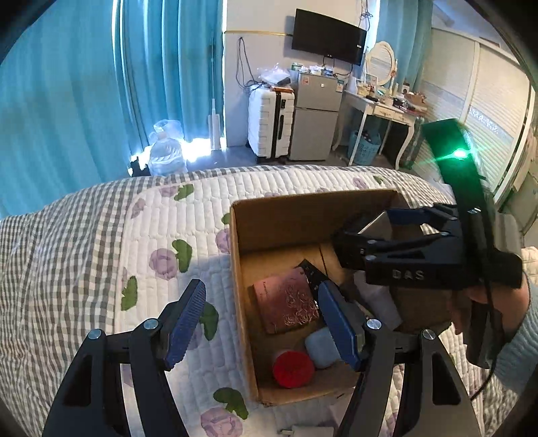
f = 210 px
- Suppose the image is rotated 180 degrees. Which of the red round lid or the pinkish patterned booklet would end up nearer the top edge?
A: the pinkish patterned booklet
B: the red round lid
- B: the red round lid
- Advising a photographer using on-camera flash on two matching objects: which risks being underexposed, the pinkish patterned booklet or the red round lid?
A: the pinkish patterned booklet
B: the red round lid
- A: the pinkish patterned booklet
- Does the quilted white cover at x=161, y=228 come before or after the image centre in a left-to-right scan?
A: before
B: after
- A: before
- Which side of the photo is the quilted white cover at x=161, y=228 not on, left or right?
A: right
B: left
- A: right
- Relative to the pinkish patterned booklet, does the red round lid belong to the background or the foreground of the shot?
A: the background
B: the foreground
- B: the foreground
